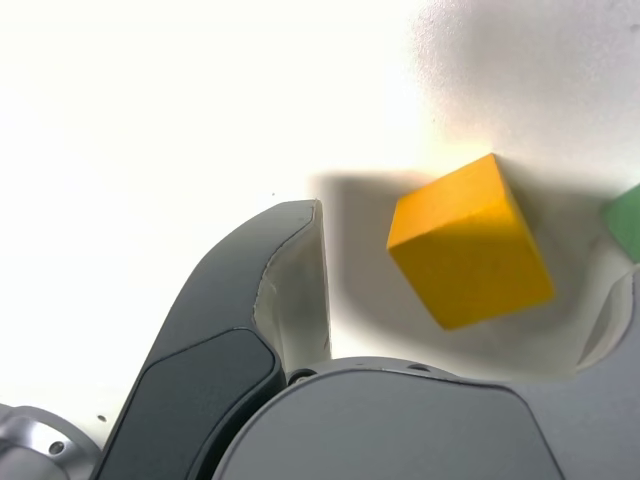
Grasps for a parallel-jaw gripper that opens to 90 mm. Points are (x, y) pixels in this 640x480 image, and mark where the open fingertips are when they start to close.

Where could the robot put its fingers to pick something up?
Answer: [[367, 264], [591, 187]]

